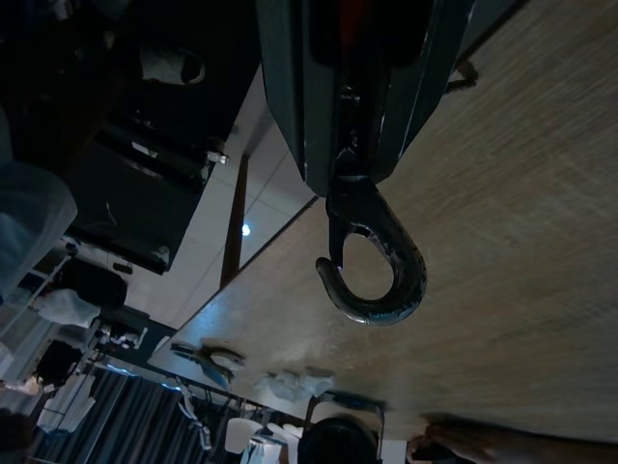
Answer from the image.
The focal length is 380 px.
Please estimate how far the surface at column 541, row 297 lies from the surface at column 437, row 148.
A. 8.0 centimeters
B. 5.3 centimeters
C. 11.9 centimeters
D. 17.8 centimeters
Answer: D.
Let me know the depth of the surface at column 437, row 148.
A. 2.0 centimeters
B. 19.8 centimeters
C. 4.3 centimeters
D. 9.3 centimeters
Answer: B.
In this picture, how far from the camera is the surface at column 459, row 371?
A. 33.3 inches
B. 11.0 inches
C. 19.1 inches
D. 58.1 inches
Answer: C.
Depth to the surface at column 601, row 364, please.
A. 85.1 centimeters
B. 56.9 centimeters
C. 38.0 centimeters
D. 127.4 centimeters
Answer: C.
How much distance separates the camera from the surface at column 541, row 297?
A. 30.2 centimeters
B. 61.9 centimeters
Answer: A.
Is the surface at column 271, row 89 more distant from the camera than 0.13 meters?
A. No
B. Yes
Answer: A.
